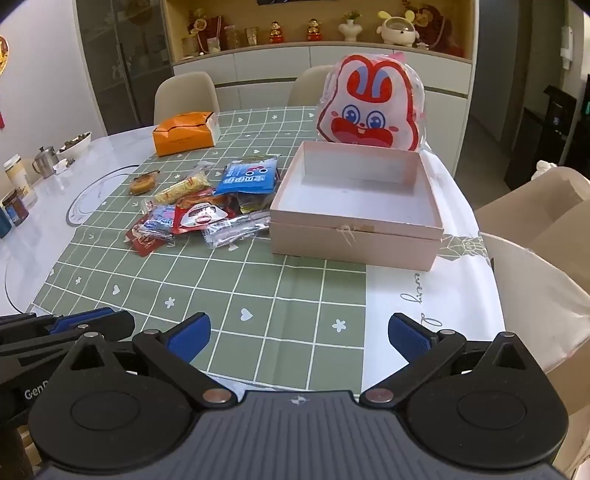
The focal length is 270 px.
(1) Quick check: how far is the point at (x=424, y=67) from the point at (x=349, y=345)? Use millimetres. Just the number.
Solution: 1422
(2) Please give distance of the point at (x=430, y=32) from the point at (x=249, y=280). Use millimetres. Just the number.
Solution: 1674
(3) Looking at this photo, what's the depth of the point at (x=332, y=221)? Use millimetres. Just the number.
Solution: 296
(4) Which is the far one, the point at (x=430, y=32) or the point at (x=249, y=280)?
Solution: point at (x=430, y=32)
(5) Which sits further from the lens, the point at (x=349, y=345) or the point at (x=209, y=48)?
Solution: point at (x=209, y=48)
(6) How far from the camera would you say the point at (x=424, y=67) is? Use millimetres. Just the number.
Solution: 1060
